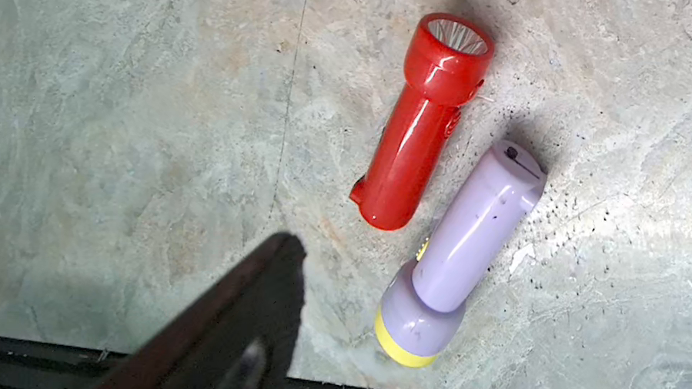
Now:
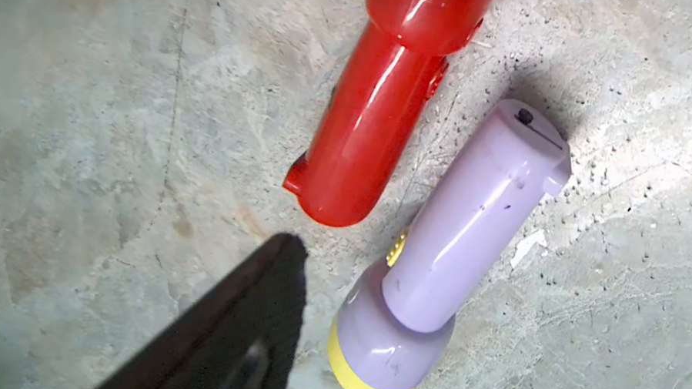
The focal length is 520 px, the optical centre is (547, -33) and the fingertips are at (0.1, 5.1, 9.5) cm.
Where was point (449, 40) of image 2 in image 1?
[457, 96]
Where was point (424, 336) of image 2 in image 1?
[440, 314]
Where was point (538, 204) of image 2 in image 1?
[526, 222]
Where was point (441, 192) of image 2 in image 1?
[453, 208]
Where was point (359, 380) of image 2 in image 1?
[396, 345]
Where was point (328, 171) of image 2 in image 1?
[378, 190]
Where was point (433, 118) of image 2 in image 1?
[454, 153]
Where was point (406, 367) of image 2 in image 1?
[426, 335]
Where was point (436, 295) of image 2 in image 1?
[449, 283]
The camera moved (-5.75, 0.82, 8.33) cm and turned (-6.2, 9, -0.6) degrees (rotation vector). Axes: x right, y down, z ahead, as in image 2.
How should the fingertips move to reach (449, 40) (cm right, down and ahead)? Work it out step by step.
In image 1: (457, 96)
Lens distortion: small
Corrected for the turn = (457, 96) rotated by (6.2, -9, 0.6) degrees = (371, 40)
Disparity in x = 371 - 449 = -78 px
Pixels from centre = 371 - 547 = -176 px
Depth = (focal length × move right - pixels from centre × move ahead) / disparity = (520 × (-5.75) - (-176) × 8.33) / (-78) = (-2990 - (-1466.08)) / (-78) = -1523.92 / (-78) = 19.5 cm
Right of the camera = (x - centre x) × depth / focal length = (449 - 547) × 19.5 / 520 = -3.7 cm
Down from the camera = (y - centre y) × depth / focal length = (40 - (-33)) × 19.5 / 520 = 2.7 cm
Offset = (right, down, depth) - fingertips = (-3.7, 2.7, 19.5) - (0.1, 5.1, 9.5) = (-3.8, -2.4, 10.0) cm
Between the fingers? no
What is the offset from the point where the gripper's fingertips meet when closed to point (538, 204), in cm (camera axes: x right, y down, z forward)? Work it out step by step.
In image 1: (526, 222)
Lens distortion: small
Corrected for the turn = (526, 222) rotated by (6.2, -9, 0.6) degrees = (443, 159)
Disparity in x = 443 - 538 = -95 px
Pixels from centre = 443 - 547 = -104 px
Depth = (focal length × move right - pixels from centre × move ahead) / disparity = (520 × (-5.75) - (-104) × 8.33) / (-95) = (-2990 - (-866.32)) / (-95) = -2123.68 / (-95) = 22.4 cm
Right of the camera ≈ -0.4 cm
Down from the camera ≈ 9.5 cm
Offset = (right, down, depth) - fingertips = (-0.4, 9.5, 22.4) - (0.1, 5.1, 9.5) = (-0.5, 4.4, 12.9) cm
Between the fingers? no
